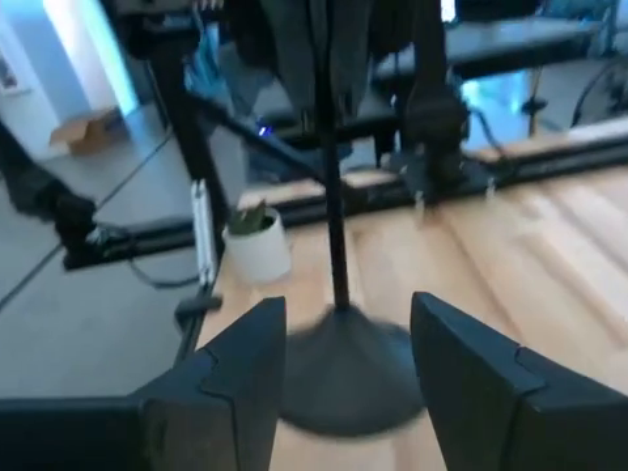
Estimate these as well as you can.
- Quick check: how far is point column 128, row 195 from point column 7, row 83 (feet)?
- ~8.5 ft.
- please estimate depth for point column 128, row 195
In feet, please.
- ~11.7 ft.
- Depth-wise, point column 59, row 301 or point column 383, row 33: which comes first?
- Point column 383, row 33.
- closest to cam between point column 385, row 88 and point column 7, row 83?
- Point column 385, row 88.
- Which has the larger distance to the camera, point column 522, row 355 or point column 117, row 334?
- Point column 117, row 334.
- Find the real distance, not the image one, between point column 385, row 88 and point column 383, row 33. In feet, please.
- ~2.8 ft.
